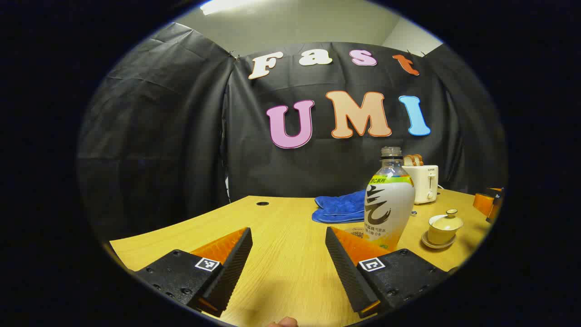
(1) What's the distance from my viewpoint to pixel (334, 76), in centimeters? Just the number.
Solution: 71.1
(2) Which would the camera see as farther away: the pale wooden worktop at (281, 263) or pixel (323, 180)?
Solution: pixel (323, 180)
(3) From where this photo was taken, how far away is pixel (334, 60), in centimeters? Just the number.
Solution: 70.2
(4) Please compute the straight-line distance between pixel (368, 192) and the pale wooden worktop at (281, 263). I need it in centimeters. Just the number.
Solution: 21.5
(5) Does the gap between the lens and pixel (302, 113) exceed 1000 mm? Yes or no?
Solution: No
